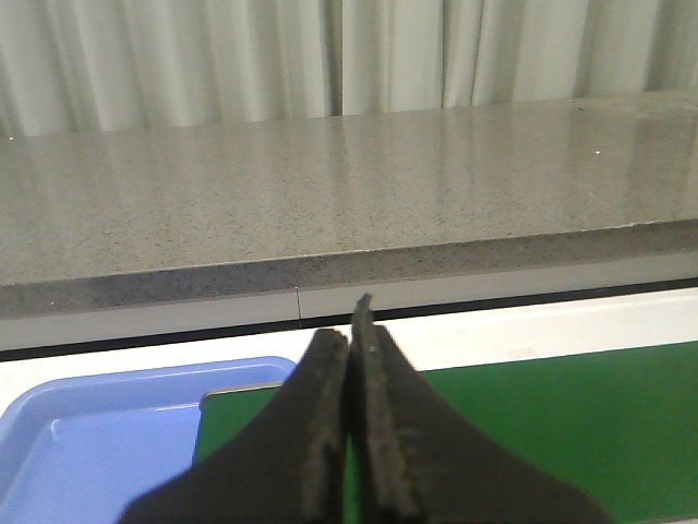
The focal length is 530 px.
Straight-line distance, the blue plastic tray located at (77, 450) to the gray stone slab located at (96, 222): 0.316 m.
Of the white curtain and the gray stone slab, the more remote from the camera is the white curtain.
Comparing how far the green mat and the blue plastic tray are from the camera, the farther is the blue plastic tray.
